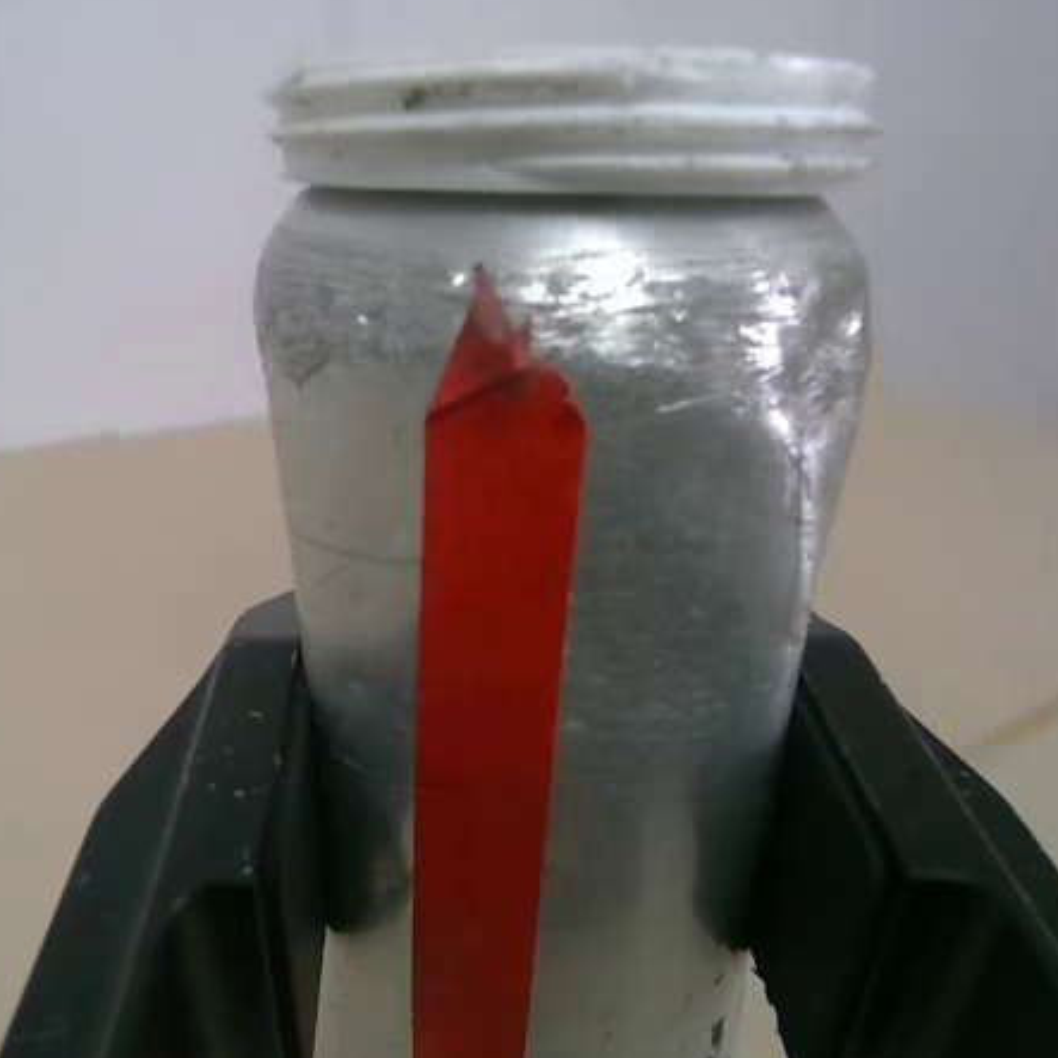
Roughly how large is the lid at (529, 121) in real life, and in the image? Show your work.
True size: about 3.9 cm
Edges: (278, 121), (872, 121)
Apparent size = 872 - 278 = 594 px
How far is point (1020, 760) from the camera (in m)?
0.281
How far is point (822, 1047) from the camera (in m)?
0.065
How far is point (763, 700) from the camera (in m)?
0.066
